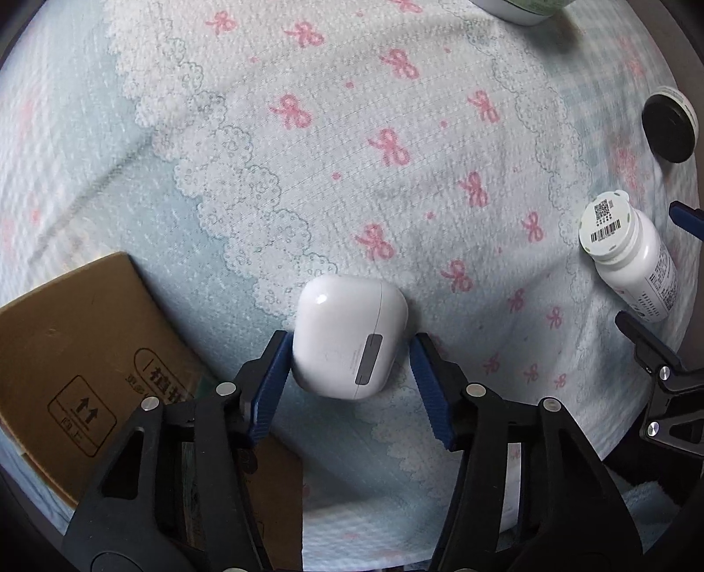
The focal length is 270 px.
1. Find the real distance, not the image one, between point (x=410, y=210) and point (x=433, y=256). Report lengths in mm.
21 millimeters
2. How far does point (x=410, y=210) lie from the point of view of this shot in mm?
99 millimeters from the camera.
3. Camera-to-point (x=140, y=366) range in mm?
Roughly 77 millimeters.
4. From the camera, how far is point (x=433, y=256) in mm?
Depth: 105 millimeters.
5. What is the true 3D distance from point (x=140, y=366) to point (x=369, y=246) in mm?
My estimate is 104 millimeters.
